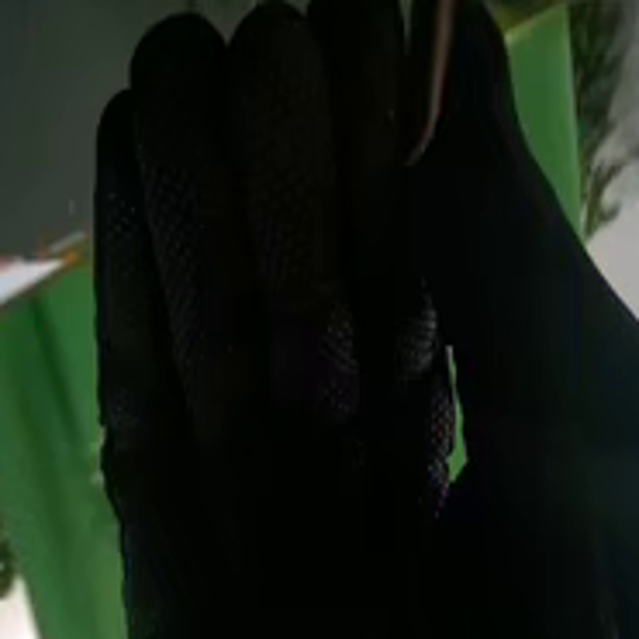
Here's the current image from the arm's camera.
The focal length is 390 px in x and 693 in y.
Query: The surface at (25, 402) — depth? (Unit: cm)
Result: 118 cm.
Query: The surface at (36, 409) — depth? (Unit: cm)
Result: 119 cm.
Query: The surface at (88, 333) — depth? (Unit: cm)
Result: 122 cm.
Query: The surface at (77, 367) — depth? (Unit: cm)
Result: 121 cm.
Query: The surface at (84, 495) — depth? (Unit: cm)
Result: 123 cm.
